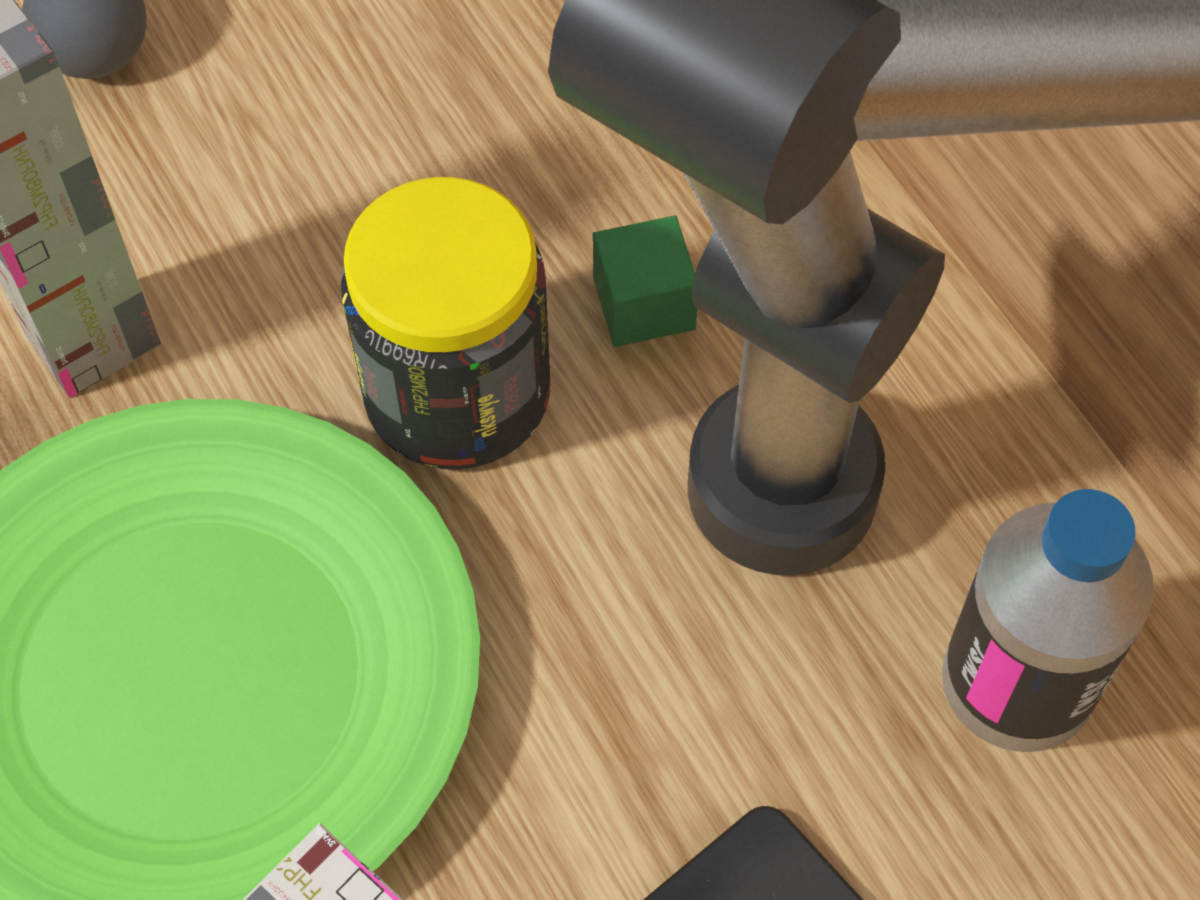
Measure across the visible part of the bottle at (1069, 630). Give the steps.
True size ≈ 6.1 cm
Opposite edges: (975, 577), (1122, 660)
Size in the image = √((1122 − 975)² + (660 − 577)²) = 169 px
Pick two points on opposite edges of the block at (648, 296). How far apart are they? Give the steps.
True size ≈ 5.1 cm
Opposite edges: (633, 224), (657, 337)
Size in the image = √((657 − 633)² + (337 − 224)²) = 116 px
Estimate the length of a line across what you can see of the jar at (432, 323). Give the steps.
True size ≈ 7.9 cm
Opposite edges: (348, 327), (547, 318)
Size in the image = √((547 − 348)² + (327 − 318)²) = 199 px
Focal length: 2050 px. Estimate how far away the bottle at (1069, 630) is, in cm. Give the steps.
Depth = focal length × true size ÷ size in the image = 2050 × 6.1 ÷ 169 = 74.0 cm
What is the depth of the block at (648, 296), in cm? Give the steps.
Depth = focal length × true size ÷ size in the image = 2050 × 5.1 ÷ 116 = 90.1 cm
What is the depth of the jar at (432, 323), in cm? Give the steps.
Depth = focal length × true size ÷ size in the image = 2050 × 7.9 ÷ 199 = 81.4 cm
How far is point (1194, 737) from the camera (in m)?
0.821
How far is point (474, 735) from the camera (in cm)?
82.1
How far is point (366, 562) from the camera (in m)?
0.847
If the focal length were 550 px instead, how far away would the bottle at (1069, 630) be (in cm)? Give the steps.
Depth = focal length × true size ÷ size in the image = 550 × 6.1 ÷ 169 = 19.9 cm
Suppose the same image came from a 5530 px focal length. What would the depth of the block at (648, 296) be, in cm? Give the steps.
Depth = focal length × true size ÷ size in the image = 5530 × 5.1 ÷ 116 = 243.1 cm
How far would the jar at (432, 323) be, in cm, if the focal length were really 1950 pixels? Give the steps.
Depth = focal length × true size ÷ size in the image = 1950 × 7.9 ÷ 199 = 77.4 cm
